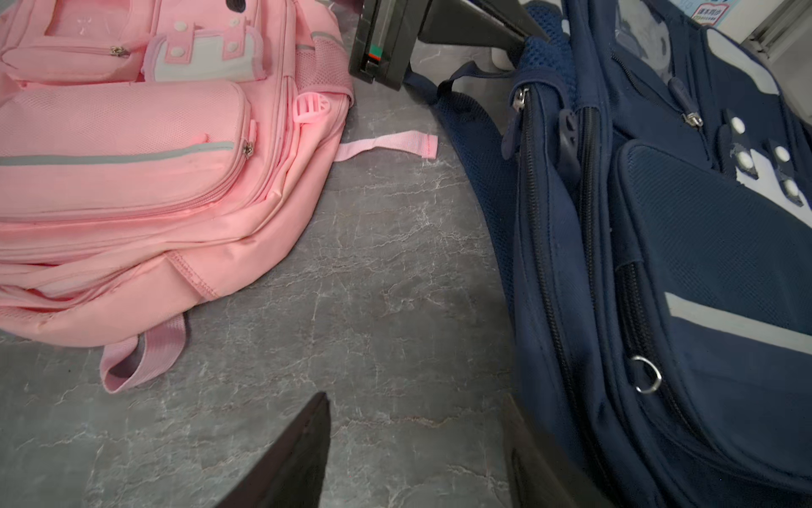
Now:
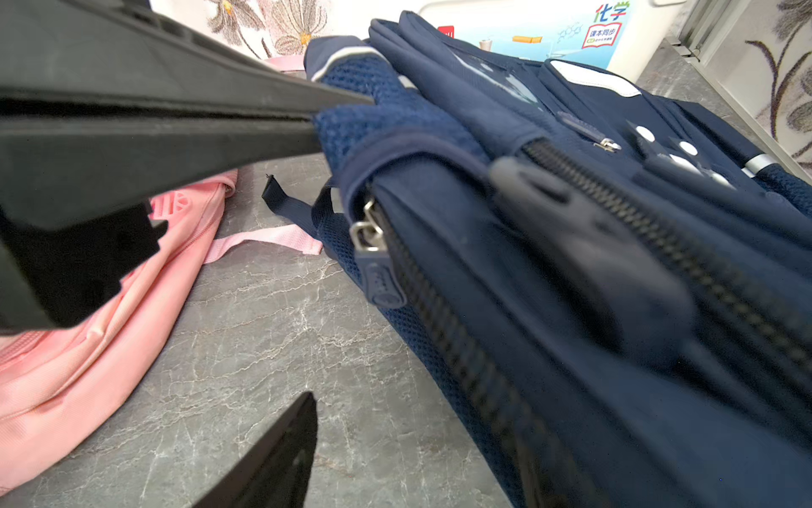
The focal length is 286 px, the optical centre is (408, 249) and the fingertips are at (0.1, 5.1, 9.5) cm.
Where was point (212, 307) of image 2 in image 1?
[345, 197]
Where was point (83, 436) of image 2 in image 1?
[263, 272]
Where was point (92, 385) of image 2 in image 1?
[272, 234]
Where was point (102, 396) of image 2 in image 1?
[277, 245]
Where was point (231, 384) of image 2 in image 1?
[371, 255]
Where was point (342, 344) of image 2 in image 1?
[459, 239]
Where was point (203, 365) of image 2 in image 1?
[345, 238]
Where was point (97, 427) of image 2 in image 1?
[270, 269]
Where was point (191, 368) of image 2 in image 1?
[335, 239]
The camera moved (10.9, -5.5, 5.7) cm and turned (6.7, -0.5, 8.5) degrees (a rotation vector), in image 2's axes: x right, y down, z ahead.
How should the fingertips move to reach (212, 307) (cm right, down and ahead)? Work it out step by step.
Same point in image 1: (345, 197)
Lens distortion: small
Without the rotation = (345, 197) rotated by (-6.7, 0.5, -8.5) degrees = (344, 240)
Disparity in x = 344 - 212 = 132 px
Pixels from centre = 344 - 408 = -64 px
Depth = (focal length * move right - pixels from centre * move ahead) / disparity = (286 * 10.9 - (-64) * 5.7) / 132 = (3117.4 - (-364.8)) / 132 = 3482.2 / 132 = 26.4 cm
Right of the camera ≈ -18.2 cm
Down from the camera ≈ 5.0 cm
From the fingertips = (right, down, depth) - fingertips = (-18.2, 5.0, 26.4) - (0.1, 5.1, 9.5) = (-18.3, -0.1, 16.9) cm
Between the fingers? no
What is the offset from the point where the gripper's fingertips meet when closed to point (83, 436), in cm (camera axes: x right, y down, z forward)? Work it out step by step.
Same point in image 1: (263, 272)
Lens distortion: small
Without the rotation = (263, 272) rotated by (-6.7, 0.5, -8.5) degrees = (271, 327)
Disparity in x = 271 - 83 = 188 px
Pixels from centre = 271 - 408 = -137 px
Depth = (focal length * move right - pixels from centre * move ahead) / disparity = (286 * 10.9 - (-137) * 5.7) / 188 = (3117.4 - (-780.9)) / 188 = 3898.3 / 188 = 20.7 cm
Right of the camera ≈ -23.6 cm
Down from the camera ≈ 12.6 cm
From the fingertips = (right, down, depth) - fingertips = (-23.6, 12.6, 20.7) - (0.1, 5.1, 9.5) = (-23.7, 7.5, 11.2) cm
Between the fingers? no
